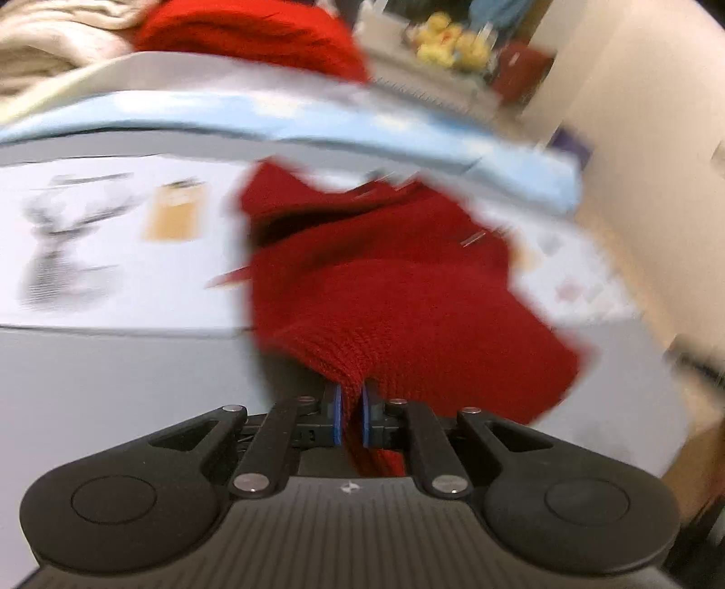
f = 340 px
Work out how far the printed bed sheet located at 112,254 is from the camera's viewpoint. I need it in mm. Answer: 316 mm
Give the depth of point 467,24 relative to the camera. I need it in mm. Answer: 1389 mm
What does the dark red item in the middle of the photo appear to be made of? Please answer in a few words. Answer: Soft fabric
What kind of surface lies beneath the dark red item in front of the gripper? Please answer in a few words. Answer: A grey and white printed sheet
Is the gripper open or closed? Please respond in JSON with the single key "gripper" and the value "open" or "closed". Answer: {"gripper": "closed"}
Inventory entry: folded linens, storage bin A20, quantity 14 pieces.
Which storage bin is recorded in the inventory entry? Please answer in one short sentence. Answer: The recorded storage bin is A20.
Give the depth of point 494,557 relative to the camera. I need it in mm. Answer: 39 mm
